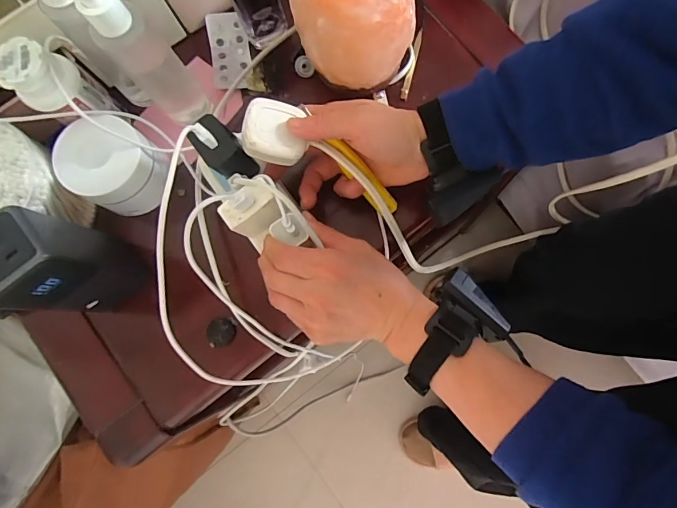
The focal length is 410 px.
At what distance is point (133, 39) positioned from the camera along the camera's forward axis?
33.0 centimetres

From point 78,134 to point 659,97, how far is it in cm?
46.0

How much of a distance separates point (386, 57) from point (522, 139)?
14.5 cm

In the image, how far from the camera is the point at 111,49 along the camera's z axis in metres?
0.326

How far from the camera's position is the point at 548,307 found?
0.496m

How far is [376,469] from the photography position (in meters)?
0.847

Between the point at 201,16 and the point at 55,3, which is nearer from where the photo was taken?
the point at 55,3

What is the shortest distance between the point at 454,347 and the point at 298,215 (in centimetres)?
16.0

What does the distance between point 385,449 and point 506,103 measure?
2.532ft

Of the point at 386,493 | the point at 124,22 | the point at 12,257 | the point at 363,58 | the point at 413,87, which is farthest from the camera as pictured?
the point at 386,493

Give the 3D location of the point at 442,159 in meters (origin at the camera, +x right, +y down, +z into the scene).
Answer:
(0.086, -0.077, 0.329)

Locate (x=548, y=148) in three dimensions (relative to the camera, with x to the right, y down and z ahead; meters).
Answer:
(0.162, -0.081, 0.301)

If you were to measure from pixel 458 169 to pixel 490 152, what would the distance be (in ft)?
0.108

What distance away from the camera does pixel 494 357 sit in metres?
0.302

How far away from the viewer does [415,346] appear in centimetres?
31.8

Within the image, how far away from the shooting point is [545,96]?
0.278 metres

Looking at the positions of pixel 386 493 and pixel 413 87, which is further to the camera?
pixel 386 493

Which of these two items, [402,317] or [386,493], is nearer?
[402,317]

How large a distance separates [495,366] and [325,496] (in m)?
0.772

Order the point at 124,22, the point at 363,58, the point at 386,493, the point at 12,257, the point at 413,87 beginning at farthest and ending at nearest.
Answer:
1. the point at 386,493
2. the point at 413,87
3. the point at 363,58
4. the point at 124,22
5. the point at 12,257

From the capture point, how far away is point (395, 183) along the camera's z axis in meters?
0.374

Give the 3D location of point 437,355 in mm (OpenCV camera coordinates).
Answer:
(76, 78, 306)

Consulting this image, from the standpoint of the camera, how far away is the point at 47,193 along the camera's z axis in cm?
36.9
